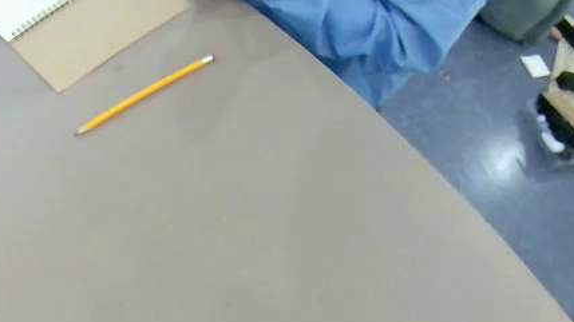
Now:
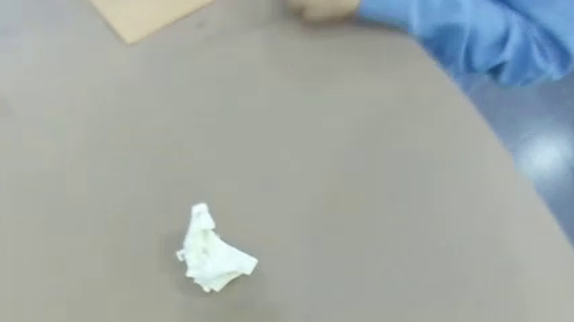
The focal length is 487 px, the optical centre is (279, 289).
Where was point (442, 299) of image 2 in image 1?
[351, 272]
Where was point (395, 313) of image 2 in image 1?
[308, 289]
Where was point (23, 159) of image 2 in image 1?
out of view
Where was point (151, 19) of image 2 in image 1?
[77, 69]
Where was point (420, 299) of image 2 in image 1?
[331, 275]
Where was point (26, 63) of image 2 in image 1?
out of view
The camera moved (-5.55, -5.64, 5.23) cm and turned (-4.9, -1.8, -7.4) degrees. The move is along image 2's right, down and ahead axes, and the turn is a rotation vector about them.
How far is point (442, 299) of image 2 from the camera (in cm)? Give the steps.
In image 1: (351, 272)
Lens distortion: too large to triangulate
Depth ≈ 42.2 cm
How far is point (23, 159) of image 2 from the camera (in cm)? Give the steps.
In image 1: out of view, so can't triangulate
Depth ≈ 39.9 cm
